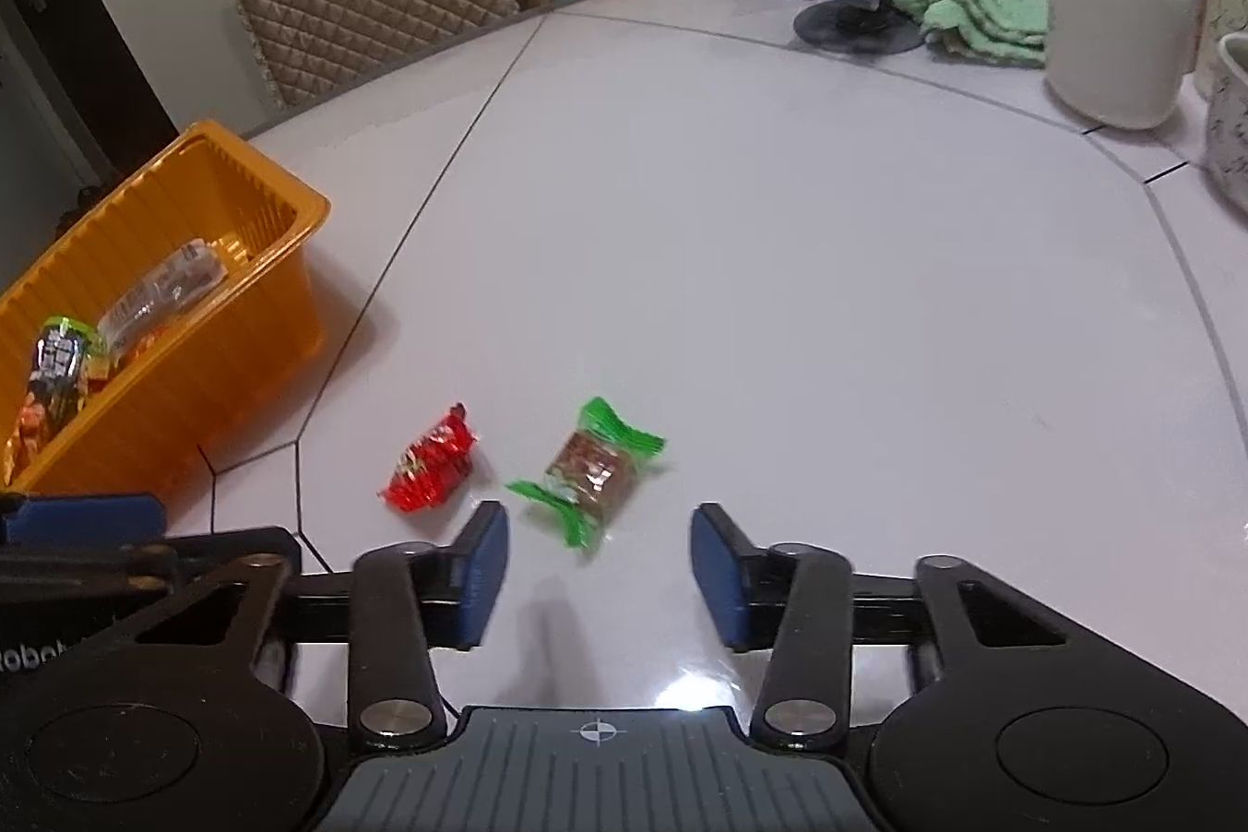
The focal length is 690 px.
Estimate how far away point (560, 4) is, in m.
0.507
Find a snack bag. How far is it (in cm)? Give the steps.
Location: (596, 470)
Edges: (555, 511), (633, 428)
Size in the image = √((633 - 555)² + (511 - 428)²) = 114 px
True size ≈ 3.5 cm
Depth = focal length · true size / size in the image = 690 · 3.5 / 114 = 21.2 cm
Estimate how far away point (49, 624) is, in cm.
8.3
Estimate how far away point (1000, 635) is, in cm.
7.1
